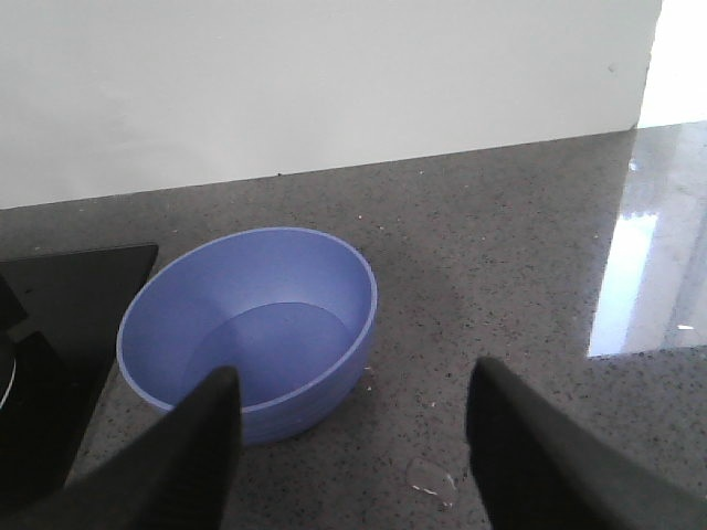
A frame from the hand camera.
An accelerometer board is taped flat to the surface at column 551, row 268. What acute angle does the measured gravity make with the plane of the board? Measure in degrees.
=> 90
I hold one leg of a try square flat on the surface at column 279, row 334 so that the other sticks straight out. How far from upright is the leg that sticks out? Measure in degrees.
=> 4
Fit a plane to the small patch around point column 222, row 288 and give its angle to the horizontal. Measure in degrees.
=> 73
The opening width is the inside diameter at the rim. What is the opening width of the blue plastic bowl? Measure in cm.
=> 14.5
